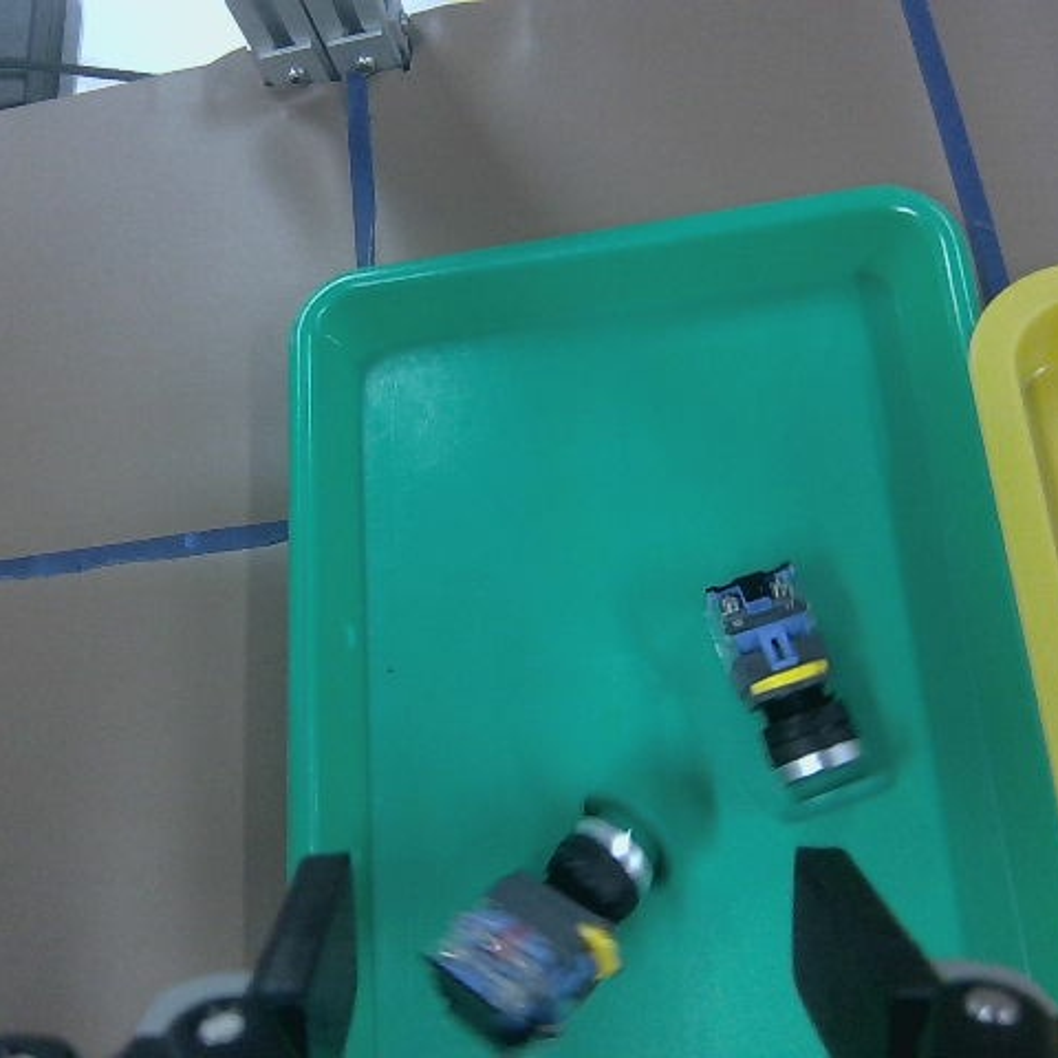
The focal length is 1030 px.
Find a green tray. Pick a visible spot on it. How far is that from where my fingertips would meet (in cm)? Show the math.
Where the fingertips would meet: pixel (569, 898), depth ≈ 16.0 cm
Green tray: pixel (560, 435), depth ≈ 39.6 cm
Forward = object depth - fingertip depth = 39.6 - 16.0 = 23.6 cm
Right of the fingertips ≈ 1.4 cm
Down from the fingertips ≈ -9.4 cm
Straight-line distance = sqrt(forward^2 + right^2 + down^2) = sqrt(23.6^2 + 1.4^2 + (-9.4)^2) = 25.4 cm
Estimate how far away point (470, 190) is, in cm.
43.7
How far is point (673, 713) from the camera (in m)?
0.359
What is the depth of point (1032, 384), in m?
0.365
